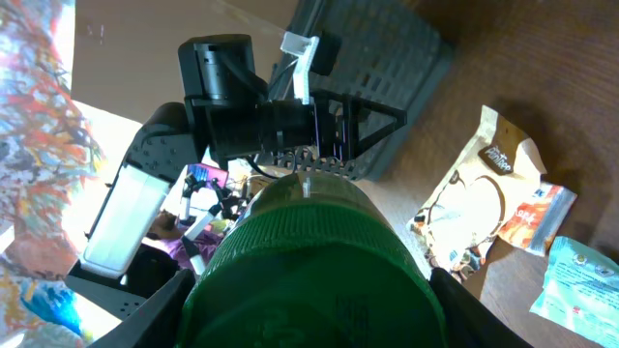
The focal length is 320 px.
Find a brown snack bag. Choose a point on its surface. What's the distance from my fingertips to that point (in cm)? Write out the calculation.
Where the fingertips would meet: at (306, 288), depth ≈ 9.5 cm
Brown snack bag: at (490, 180), depth ≈ 39.9 cm
Forward = object depth − fingertip depth = 39.9 − 9.5 = 30.4 cm
Right of the fingertips ≈ 23.5 cm
Down from the fingertips ≈ -2.5 cm
Straight-line distance = √(forward² + right² + down²) = √(30.4² + 23.5² + (-2.5)²) = 38.5 cm
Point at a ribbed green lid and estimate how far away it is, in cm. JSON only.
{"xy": [312, 281], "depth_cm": 7.3}
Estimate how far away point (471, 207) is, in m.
0.429
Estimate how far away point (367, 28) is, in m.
0.529
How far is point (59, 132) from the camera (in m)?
2.954
